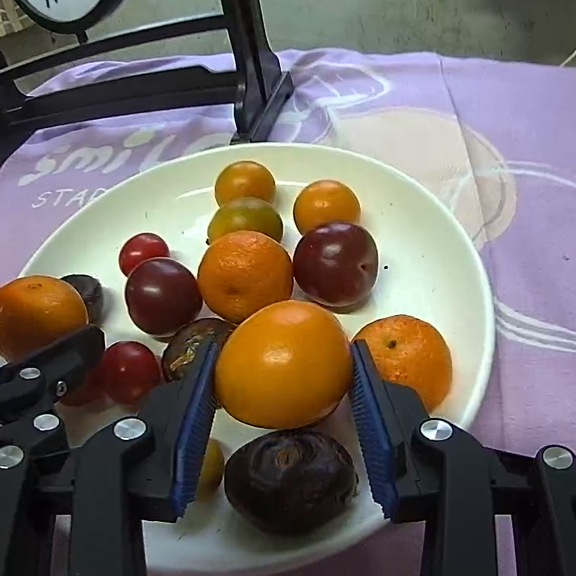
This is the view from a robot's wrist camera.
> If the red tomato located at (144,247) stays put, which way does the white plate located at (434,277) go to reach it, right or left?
left
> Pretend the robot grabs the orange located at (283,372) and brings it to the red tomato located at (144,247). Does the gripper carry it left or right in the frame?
left
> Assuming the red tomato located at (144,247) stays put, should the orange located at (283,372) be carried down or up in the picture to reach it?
up
